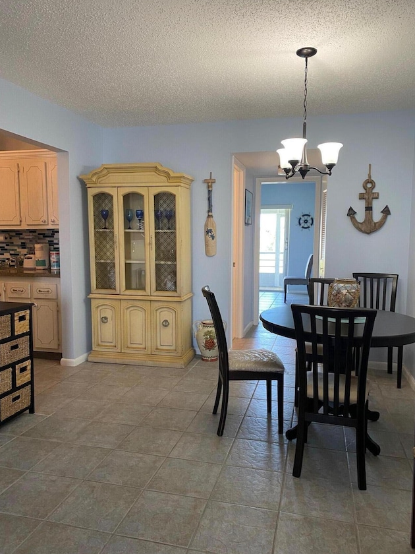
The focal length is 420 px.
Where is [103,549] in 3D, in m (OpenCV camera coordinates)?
(-0.44, 1.15, 1.78)

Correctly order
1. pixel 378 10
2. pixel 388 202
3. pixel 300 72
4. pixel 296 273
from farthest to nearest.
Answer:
pixel 296 273 → pixel 388 202 → pixel 300 72 → pixel 378 10

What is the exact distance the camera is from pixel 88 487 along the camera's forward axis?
7.27 ft

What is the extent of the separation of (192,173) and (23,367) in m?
2.53

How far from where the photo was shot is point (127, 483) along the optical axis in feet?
7.38

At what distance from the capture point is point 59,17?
87.0 inches

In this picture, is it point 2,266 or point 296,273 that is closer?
point 2,266

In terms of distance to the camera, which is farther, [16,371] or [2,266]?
[2,266]

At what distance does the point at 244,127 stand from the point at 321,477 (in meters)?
3.28

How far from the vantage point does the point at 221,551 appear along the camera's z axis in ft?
5.82

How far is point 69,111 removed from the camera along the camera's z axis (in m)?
3.97

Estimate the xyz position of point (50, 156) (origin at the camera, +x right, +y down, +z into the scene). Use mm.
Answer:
(-1617, -1237, 4332)

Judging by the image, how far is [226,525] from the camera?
6.32ft

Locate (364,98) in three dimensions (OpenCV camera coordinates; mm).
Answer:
(1323, -1501, 3550)

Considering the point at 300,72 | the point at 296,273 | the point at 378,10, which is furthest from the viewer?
the point at 296,273

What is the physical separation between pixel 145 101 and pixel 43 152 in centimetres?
137

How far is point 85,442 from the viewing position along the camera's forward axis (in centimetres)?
268

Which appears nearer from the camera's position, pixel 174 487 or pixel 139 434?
pixel 174 487

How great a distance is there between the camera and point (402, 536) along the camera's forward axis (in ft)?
6.11

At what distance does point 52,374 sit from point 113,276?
3.67ft

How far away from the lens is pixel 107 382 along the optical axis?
379cm

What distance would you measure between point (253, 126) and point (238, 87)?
996 mm

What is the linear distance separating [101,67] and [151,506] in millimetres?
2727
